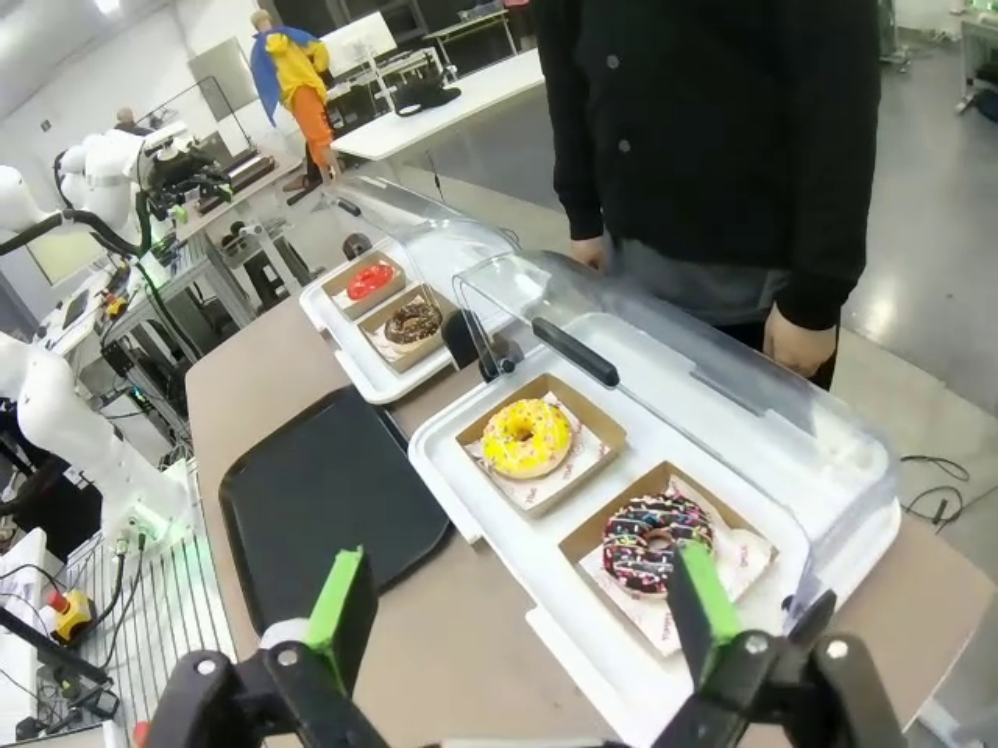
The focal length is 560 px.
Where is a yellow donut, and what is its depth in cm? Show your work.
Position in the image: (527, 437)
Edges: (484, 439), (571, 439)
Size in pixels = 571 - 484 = 87 px
True size ≈ 9.0 cm
Depth = focal length × true size / size in pixels = 560 × 9.0 / 87 = 57.9 cm
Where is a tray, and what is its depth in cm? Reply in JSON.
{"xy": [635, 686], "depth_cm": 38.4}
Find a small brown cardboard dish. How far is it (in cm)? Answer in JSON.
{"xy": [612, 435], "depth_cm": 54.8}
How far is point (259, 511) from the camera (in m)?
0.677
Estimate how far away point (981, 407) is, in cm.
118.8
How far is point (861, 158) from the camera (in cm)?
38.9
